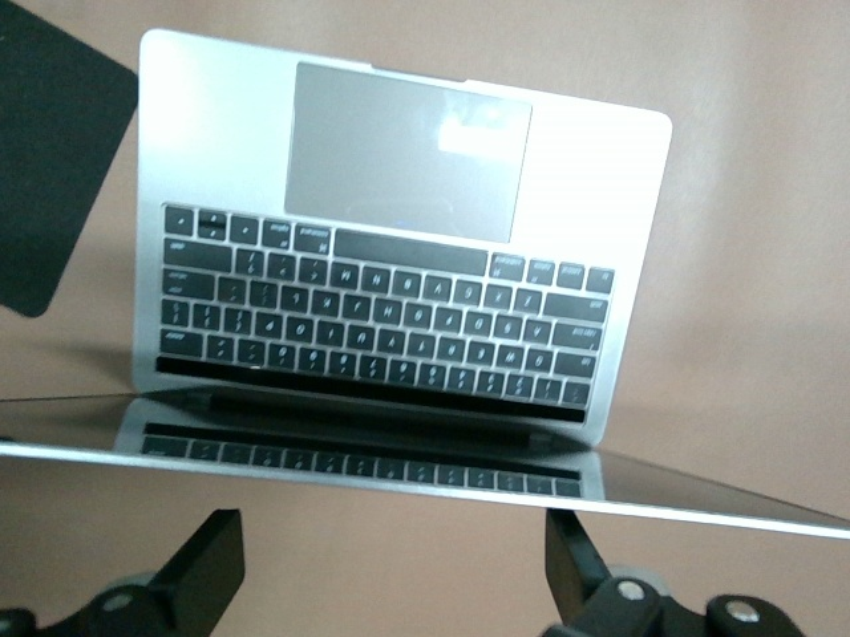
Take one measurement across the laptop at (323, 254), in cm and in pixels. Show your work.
Physical size ≈ 30.3 cm
Edges: (138, 225), (633, 305)
Apparent size = √((633 − 138)² + (305 − 225)²) = 501 px
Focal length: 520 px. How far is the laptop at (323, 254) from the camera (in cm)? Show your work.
Depth = focal length × physical size / apparent size = 520 × 30.3 / 501 = 31.4 cm
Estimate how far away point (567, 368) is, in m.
0.330
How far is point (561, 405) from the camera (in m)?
0.335
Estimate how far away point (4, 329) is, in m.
0.313
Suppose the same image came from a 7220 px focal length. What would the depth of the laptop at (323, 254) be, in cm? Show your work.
Depth = focal length × physical size / apparent size = 7220 × 30.3 / 501 = 436.7 cm
